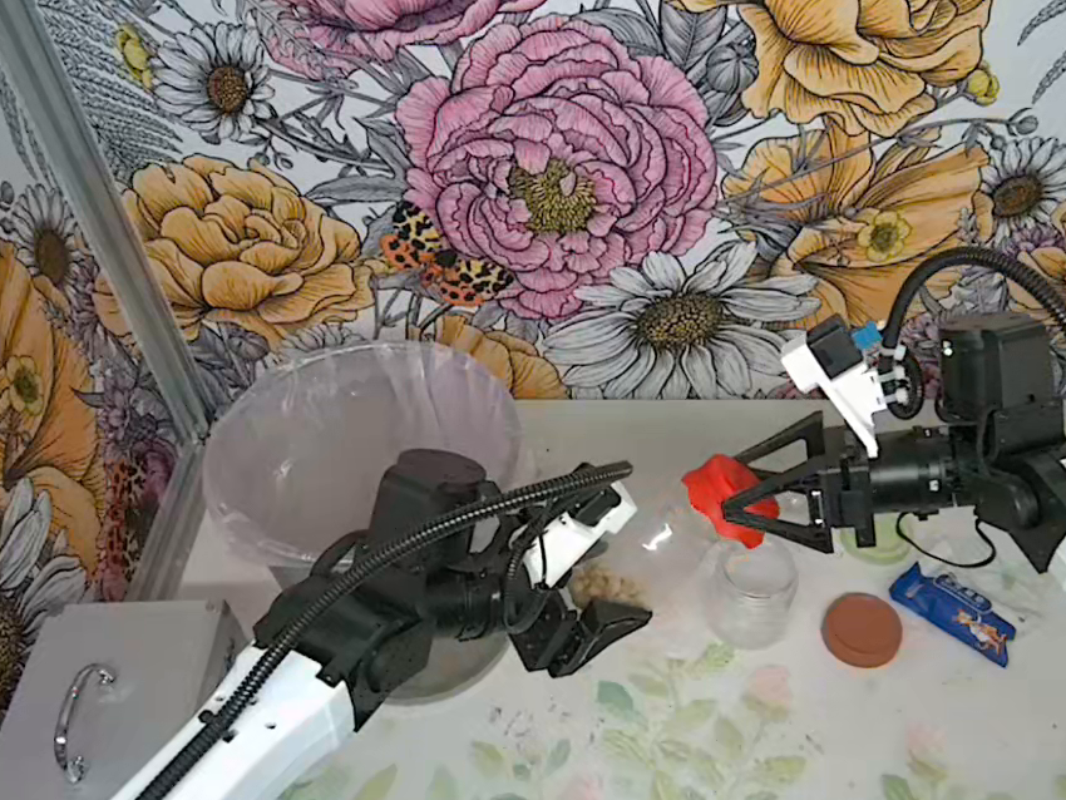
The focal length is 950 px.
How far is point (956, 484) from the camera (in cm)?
64.0
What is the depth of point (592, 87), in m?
0.95
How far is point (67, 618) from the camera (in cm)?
84.9
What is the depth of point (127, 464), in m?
1.12
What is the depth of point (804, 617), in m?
1.02
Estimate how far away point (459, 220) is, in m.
1.06
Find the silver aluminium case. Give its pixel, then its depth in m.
(89, 680), 0.777 m
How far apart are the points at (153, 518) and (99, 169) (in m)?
0.41
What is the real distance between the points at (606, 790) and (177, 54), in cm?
82.0
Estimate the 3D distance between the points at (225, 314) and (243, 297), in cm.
3.7
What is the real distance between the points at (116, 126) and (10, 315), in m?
0.23
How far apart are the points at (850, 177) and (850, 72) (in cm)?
11.7
